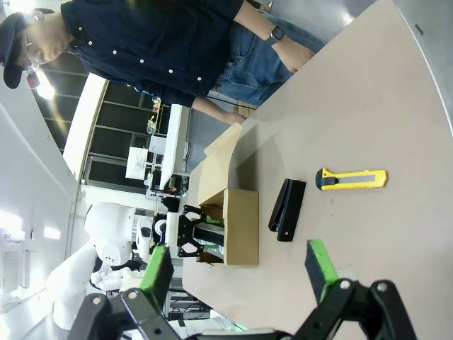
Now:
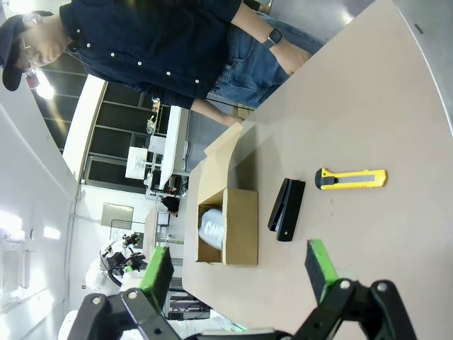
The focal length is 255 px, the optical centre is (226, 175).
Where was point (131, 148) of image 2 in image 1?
[131, 148]
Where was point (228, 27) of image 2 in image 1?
[230, 24]
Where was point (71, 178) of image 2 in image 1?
[72, 178]
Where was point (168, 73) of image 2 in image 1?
[171, 71]
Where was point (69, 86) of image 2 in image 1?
[69, 87]
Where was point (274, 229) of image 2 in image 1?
[274, 230]
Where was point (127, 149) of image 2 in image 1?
[127, 150]
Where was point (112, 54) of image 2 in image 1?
[115, 52]
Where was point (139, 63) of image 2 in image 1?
[142, 61]
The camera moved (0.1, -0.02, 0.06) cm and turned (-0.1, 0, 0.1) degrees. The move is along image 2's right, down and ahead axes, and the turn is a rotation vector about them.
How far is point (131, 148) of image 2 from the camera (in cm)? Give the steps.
Same point in image 1: (131, 148)
Lens distortion: too large to triangulate
Estimated depth ≈ 474.0 cm
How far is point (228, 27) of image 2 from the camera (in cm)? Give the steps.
Same point in image 1: (230, 24)
Lens distortion: too large to triangulate
Estimated depth ≈ 67.8 cm
